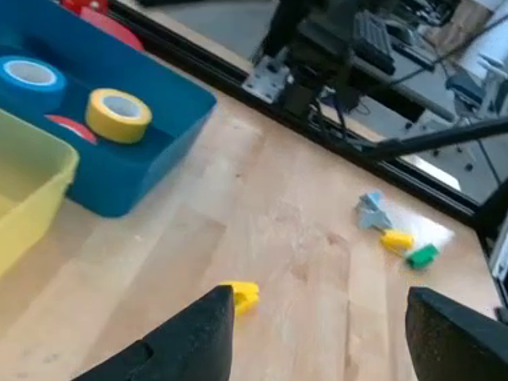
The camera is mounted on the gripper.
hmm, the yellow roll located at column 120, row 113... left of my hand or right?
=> Left
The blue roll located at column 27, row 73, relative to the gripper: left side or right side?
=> Left
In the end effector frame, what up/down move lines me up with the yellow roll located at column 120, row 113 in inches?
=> Up by 0.4 inches
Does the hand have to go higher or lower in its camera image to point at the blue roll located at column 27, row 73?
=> Up
